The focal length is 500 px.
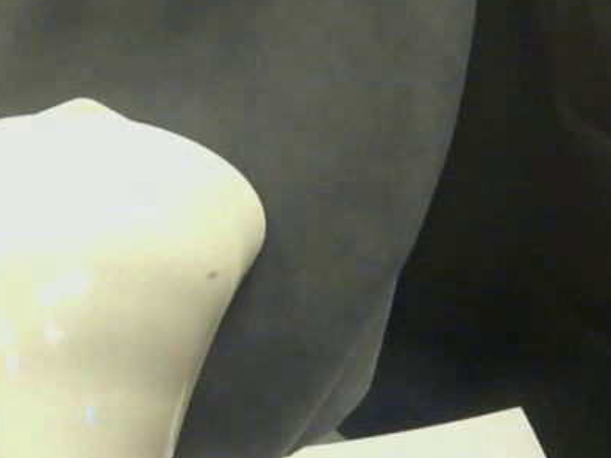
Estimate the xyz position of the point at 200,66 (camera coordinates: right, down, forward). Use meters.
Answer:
(-0.031, -0.064, 0.164)

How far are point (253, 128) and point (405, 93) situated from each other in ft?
0.244

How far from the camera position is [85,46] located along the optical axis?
0.469ft

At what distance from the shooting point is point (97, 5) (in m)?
0.141

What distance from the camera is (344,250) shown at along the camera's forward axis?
0.696 ft

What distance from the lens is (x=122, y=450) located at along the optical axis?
10.0 centimetres

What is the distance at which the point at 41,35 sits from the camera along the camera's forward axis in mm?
134

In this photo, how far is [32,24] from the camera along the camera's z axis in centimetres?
13.2

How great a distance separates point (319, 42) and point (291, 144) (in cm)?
4.8

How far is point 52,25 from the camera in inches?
5.32

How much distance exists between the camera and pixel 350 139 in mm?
199

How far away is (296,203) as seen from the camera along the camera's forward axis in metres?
0.194

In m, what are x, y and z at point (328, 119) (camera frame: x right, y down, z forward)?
(0.012, -0.047, 0.192)

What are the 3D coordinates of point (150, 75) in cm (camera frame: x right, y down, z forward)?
(-4.6, -5.9, 15.6)
